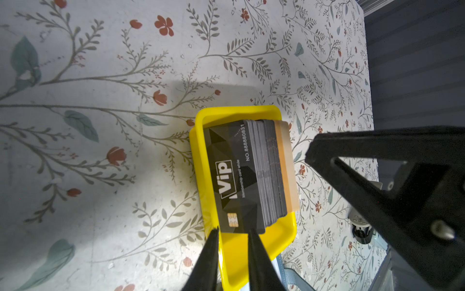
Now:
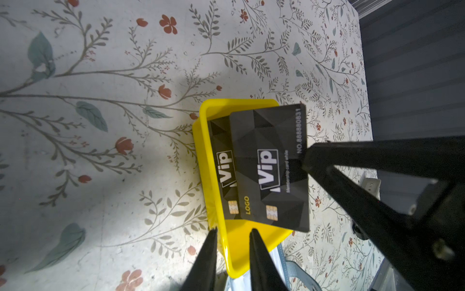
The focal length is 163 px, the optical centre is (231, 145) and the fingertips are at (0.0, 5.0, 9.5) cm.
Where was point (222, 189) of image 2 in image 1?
[221, 200]
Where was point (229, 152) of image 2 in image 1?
[228, 162]
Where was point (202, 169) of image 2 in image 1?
[198, 178]
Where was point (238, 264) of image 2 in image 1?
[234, 279]
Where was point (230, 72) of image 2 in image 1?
[230, 75]
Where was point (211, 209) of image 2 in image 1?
[208, 219]
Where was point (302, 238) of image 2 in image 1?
[302, 245]
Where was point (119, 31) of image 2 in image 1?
[111, 34]
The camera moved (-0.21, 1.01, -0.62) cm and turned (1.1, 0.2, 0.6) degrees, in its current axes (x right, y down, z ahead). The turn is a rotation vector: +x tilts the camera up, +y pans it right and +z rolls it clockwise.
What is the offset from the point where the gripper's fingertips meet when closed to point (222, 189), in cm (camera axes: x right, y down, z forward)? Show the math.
In image 1: (221, 200)
Lens distortion: small
Corrected for the turn = (221, 200) rotated by (-1.1, -0.2, -0.6) degrees = (221, 204)
Disparity in y = 204 - 189 = 15 px
Pixels from centre = 204 - 145 = 59 px
Depth = (focal length * move down - pixels from centre * move ahead) / disparity = (163 * 1.01 - 59 * (-0.62)) / 15 = (164.63 - (-36.58)) / 15 = 201.21 / 15 = 13.4 cm
Right of the camera ≈ -0.7 cm
Down from the camera ≈ 3.4 cm
From the fingertips = (right, down, depth) - fingertips = (-0.7, 3.4, 13.4) - (0.0, 5.0, 9.5) = (-0.7, -1.6, 3.9) cm
Between the fingers? no
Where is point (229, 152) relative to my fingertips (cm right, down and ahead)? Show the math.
In image 1: (228, 162)
Lens distortion: small
Corrected for the turn = (228, 162) rotated by (-1.1, -0.2, -0.6) degrees = (228, 165)
Disparity in y = 165 - 152 = 13 px
Pixels from centre = 165 - 145 = 20 px
Depth = (focal length * move down - pixels from centre * move ahead) / disparity = (163 * 1.01 - 20 * (-0.62)) / 13 = (164.63 - (-12.4)) / 13 = 177.03 / 13 = 13.6 cm
Right of the camera = (x - centre x) * depth / focal length = (229 - 231) * 13.6 / 163 = -0.2 cm
Down from the camera = (y - centre y) * depth / focal length = (152 - 145) * 13.6 / 163 = 0.6 cm
From the fingertips = (right, down, depth) - fingertips = (-0.2, 0.6, 13.6) - (0.0, 5.0, 9.5) = (-0.2, -4.4, 4.1) cm
Between the fingers? no
